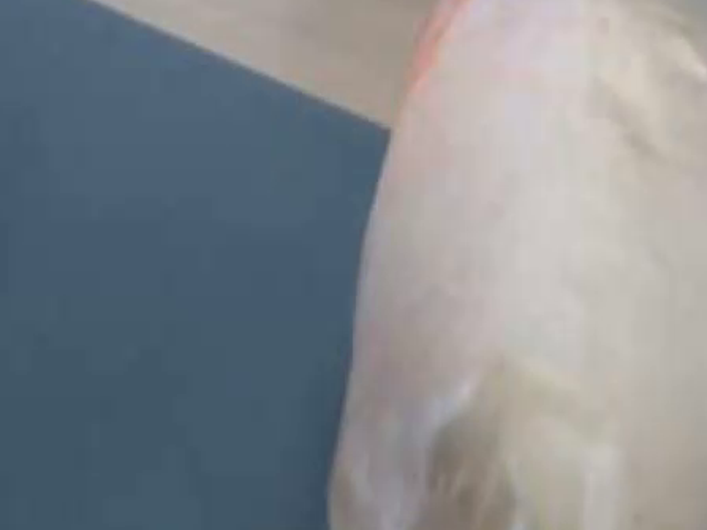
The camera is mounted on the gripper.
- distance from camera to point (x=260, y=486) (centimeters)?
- 18.7 cm
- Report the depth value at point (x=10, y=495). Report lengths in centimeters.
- 19.3 cm
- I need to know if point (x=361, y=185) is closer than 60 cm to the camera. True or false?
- true
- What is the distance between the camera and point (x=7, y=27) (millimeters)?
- 361 mm
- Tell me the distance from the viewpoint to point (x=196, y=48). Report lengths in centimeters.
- 34.7 cm
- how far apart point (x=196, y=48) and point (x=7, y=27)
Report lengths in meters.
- 0.078 m
